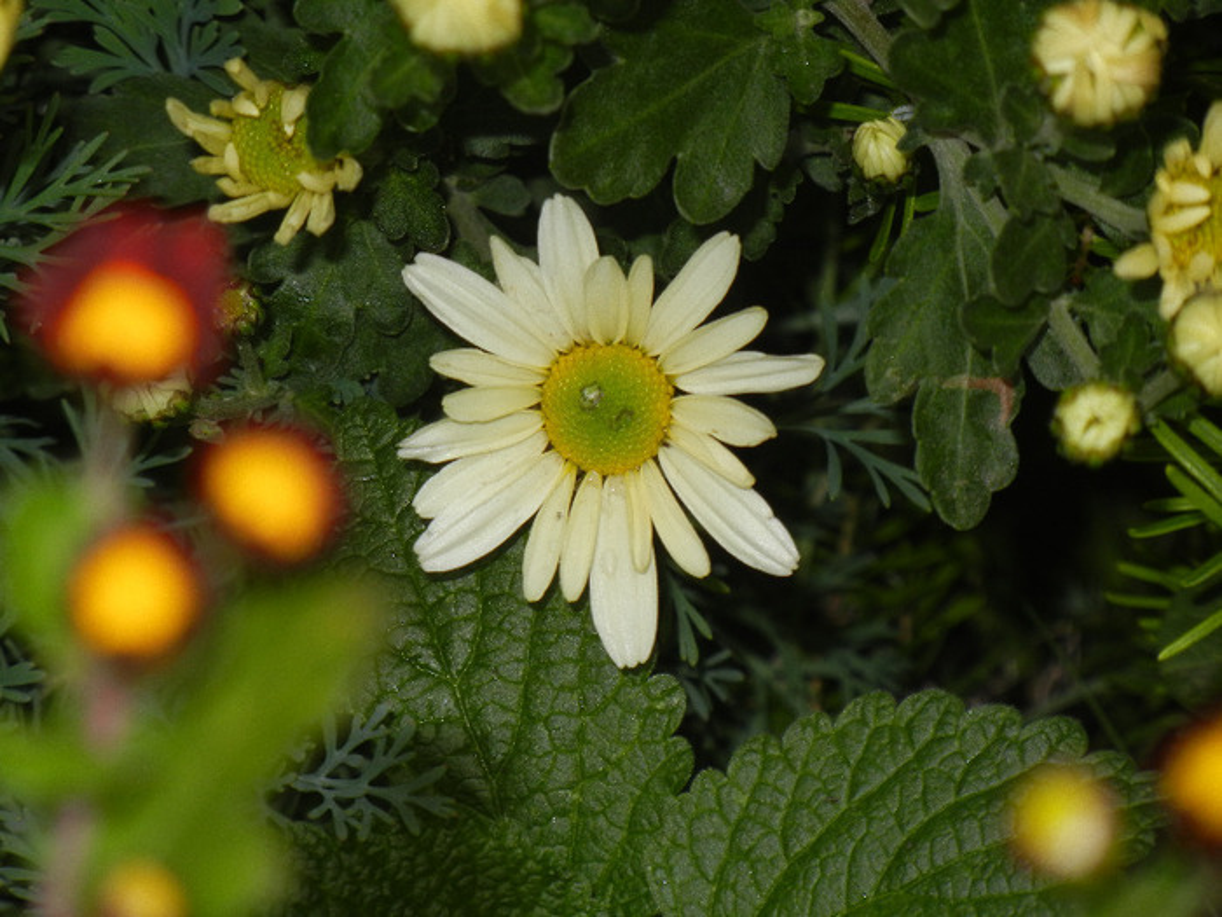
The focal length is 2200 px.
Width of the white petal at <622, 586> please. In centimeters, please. Just about 0.7 cm.
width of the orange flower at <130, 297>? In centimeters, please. Roughly 1.9 cm.
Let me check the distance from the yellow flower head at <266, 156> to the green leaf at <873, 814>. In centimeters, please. My estimate is 9.8 cm.
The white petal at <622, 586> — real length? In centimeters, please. Best guess, 2.1 cm.
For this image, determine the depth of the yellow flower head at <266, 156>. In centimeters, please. About 23.7 cm from the camera.
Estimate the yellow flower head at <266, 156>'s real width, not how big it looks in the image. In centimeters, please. Roughly 2.2 cm.
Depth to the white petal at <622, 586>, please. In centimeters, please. Somewhere near 24.1 cm.
